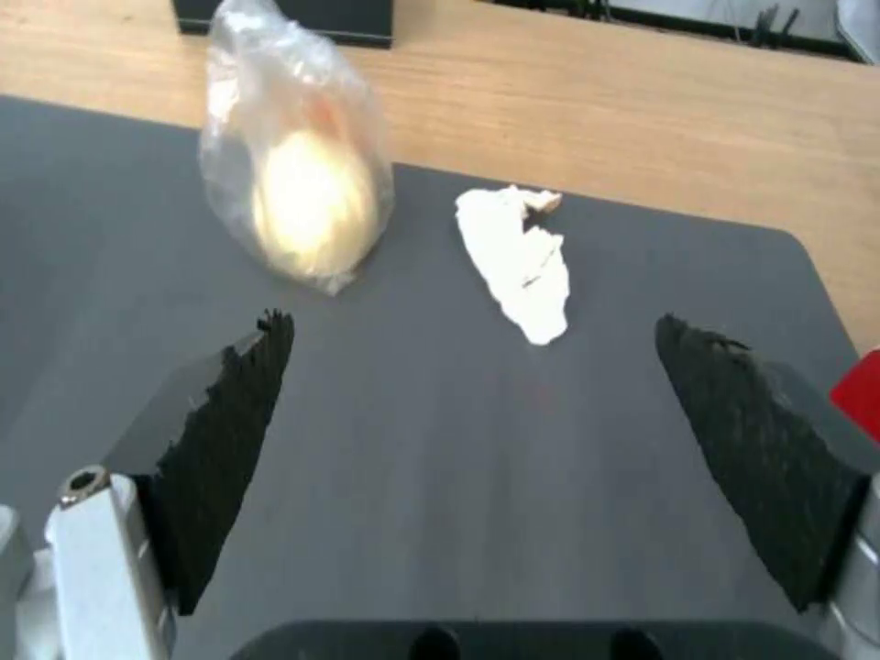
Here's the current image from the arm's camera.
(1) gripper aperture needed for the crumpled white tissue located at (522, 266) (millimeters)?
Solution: Approximately 53 mm.
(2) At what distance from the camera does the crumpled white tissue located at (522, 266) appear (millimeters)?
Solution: Depth: 273 mm.
